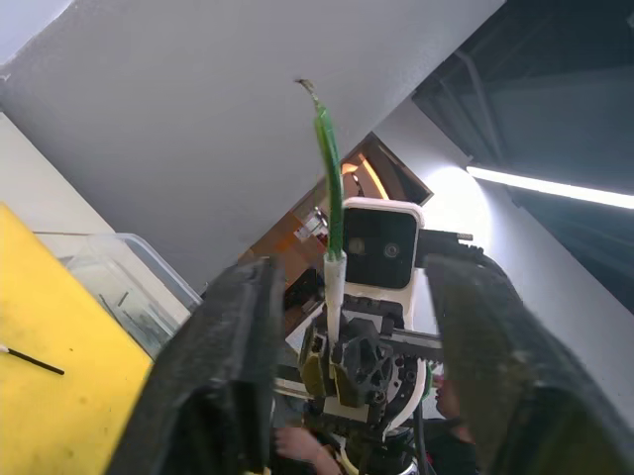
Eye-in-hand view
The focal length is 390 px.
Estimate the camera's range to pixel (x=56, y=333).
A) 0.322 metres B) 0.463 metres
A
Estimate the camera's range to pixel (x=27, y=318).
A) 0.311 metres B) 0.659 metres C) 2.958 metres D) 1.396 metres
A
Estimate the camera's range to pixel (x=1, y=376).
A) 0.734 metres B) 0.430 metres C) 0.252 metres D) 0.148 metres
C
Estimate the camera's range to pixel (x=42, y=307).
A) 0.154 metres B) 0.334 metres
B
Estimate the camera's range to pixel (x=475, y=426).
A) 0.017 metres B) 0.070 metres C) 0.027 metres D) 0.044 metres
B
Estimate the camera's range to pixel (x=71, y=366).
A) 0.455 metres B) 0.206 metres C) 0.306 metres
C
